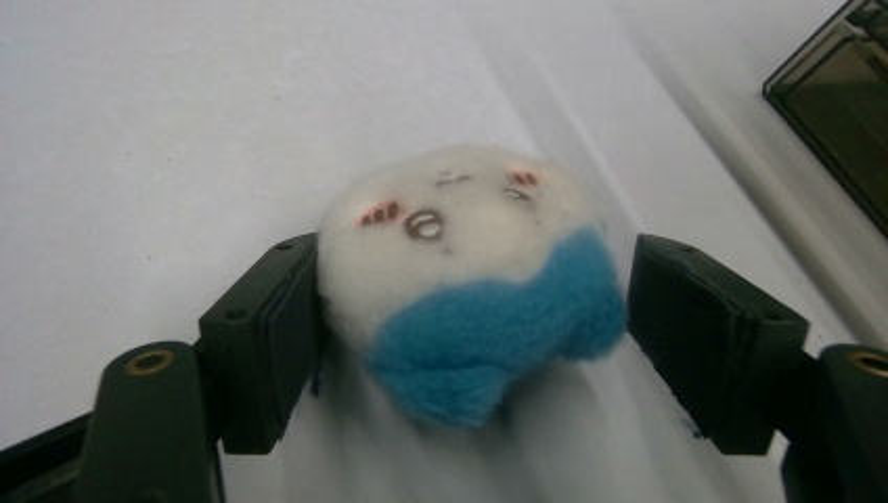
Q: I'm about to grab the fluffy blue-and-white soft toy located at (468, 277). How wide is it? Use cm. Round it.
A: ~5 cm
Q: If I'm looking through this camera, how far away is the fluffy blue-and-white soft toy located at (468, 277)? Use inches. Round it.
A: ~4 in
